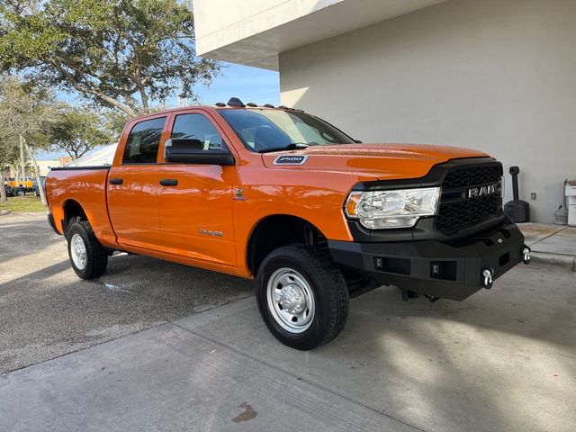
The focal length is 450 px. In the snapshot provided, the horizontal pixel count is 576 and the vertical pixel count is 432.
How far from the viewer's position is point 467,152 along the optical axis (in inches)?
141

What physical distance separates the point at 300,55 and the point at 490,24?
16.0 feet

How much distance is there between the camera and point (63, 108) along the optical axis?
28094 mm

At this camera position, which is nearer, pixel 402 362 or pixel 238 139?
pixel 402 362

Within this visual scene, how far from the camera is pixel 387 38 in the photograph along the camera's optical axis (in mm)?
9758

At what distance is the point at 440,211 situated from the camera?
9.96 ft

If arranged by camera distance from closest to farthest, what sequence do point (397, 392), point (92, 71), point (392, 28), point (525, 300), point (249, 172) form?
point (397, 392) → point (249, 172) → point (525, 300) → point (392, 28) → point (92, 71)

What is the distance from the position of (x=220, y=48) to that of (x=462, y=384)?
1061cm

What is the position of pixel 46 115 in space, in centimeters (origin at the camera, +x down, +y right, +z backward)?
(-567, -1367, -2536)

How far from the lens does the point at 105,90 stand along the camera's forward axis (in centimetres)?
2080

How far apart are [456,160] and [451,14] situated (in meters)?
6.82

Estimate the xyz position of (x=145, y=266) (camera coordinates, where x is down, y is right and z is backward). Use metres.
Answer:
(0.77, -2.15, -6.76)

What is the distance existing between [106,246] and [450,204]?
436 cm

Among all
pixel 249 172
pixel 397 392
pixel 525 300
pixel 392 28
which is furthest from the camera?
pixel 392 28

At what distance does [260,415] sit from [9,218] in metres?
18.0

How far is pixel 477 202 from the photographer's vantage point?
3.50 metres

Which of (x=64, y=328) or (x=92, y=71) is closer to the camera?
(x=64, y=328)

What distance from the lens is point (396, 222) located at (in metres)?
3.00

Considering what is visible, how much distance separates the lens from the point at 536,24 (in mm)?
7957

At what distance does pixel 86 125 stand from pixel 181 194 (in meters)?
37.2

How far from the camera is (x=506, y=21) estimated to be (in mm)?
8211

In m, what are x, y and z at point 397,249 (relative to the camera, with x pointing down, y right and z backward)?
(0.22, 0.72, -2.94)
